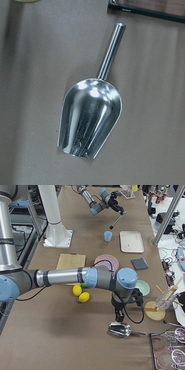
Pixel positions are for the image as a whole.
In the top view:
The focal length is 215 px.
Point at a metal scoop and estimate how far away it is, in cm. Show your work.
Location: (91, 119)
Endpoints: (80, 81), (121, 101)
Apparent size = sqrt((121 - 80)^2 + (101 - 81)^2) = 46 px
Real size: about 7.6 cm
Distance from the camera = focal length * real size / apparent size = 215 * 7.6 / 46 = 35.5 cm
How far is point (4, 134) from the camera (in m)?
0.394
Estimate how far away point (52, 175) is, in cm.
40.0
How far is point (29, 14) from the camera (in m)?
0.390
